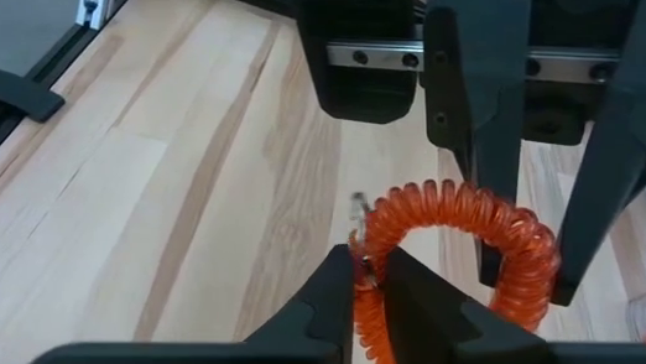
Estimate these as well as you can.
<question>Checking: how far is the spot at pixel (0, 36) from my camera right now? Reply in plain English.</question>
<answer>It's about 129.9 centimetres away.</answer>
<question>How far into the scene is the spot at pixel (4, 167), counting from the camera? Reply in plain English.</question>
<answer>It's 26.2 centimetres away.</answer>
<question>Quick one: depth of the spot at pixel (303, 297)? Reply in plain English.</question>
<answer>It's roughly 7.3 centimetres from the lens.</answer>
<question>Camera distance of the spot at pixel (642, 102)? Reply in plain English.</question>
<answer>It's about 10.3 centimetres away.</answer>
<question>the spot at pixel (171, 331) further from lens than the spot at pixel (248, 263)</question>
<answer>no</answer>
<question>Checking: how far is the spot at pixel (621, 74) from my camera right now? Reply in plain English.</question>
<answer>Estimated at 10.4 centimetres.</answer>
